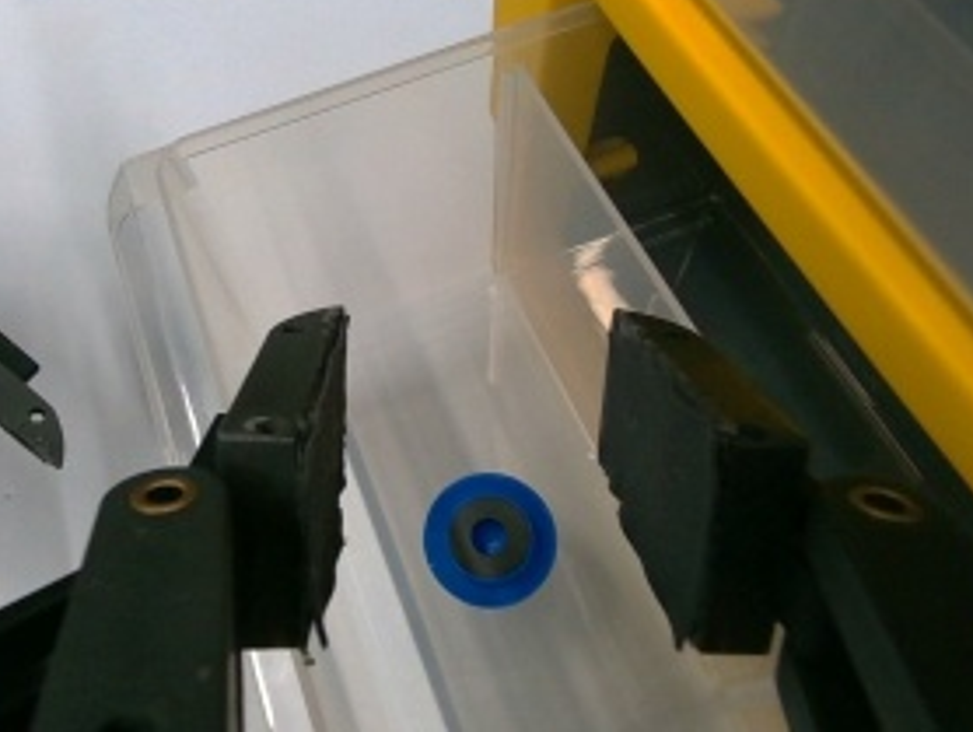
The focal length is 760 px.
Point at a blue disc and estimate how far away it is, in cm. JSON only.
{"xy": [488, 530], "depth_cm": 17.2}
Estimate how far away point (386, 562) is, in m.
0.199
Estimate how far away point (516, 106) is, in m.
0.163
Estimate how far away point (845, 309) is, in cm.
10.6
